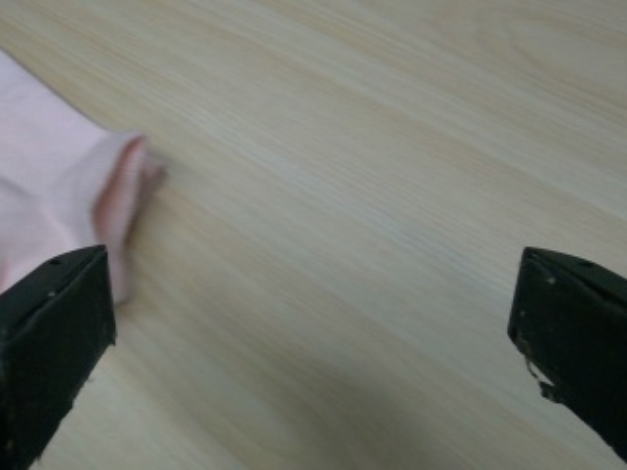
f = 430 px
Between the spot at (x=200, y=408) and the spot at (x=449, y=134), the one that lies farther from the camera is the spot at (x=449, y=134).
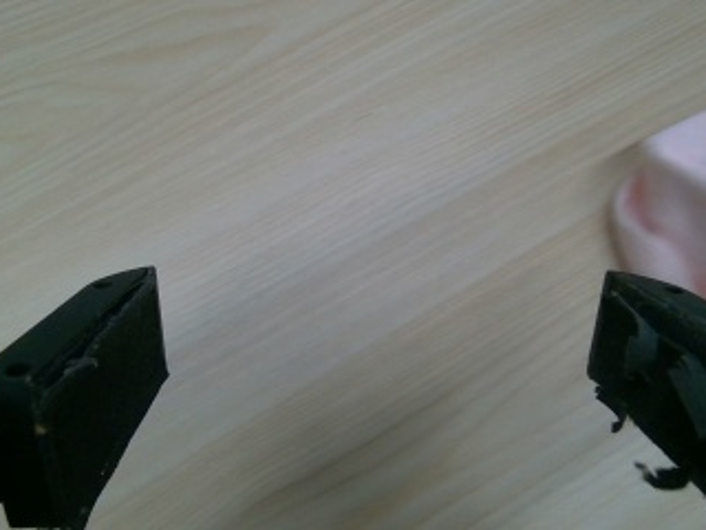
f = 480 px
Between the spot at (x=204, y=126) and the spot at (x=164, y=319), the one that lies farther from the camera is the spot at (x=204, y=126).
